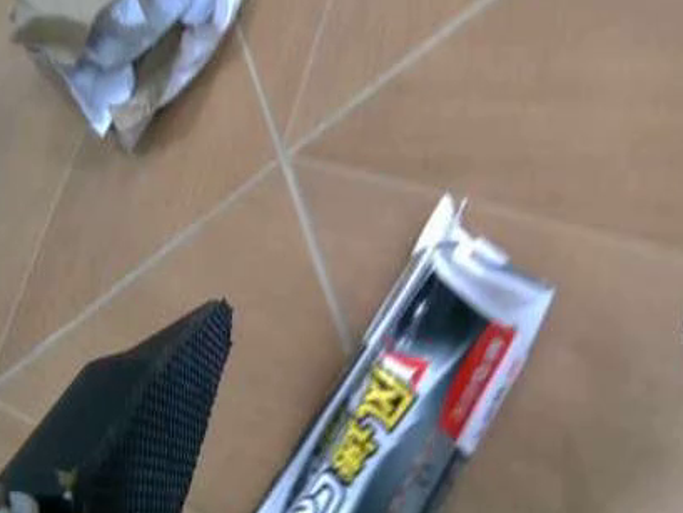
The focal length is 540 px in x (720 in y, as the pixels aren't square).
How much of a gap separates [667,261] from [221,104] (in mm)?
249

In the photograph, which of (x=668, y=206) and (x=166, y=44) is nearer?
(x=668, y=206)

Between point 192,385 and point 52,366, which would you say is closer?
point 192,385

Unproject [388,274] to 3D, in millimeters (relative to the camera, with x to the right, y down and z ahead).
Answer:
(23, 7, 267)

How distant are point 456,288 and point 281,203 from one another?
111 millimetres

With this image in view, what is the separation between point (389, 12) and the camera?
0.31 m

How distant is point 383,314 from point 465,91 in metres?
0.10

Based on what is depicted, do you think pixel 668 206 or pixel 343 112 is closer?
pixel 668 206

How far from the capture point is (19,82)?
1.331 ft

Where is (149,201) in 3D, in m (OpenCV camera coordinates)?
(-0.111, -0.023, 0.334)

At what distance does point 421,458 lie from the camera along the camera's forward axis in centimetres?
21.9

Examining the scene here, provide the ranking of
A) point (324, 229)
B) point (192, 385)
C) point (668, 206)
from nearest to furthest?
point (192, 385) < point (668, 206) < point (324, 229)

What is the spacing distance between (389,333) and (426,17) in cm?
14.2

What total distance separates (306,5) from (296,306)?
0.14 metres

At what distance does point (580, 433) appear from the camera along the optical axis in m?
0.22

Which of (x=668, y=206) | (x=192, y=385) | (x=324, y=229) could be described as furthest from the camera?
(x=324, y=229)

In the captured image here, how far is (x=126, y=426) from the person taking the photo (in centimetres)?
8.4

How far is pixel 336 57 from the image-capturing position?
31.5 cm

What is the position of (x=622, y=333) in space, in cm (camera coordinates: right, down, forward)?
(12.1, 2.5, 22.1)

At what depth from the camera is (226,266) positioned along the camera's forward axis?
30.2cm

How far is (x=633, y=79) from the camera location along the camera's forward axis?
0.822 ft

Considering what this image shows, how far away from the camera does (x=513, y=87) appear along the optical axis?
27.2cm

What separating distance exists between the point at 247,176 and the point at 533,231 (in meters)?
0.16
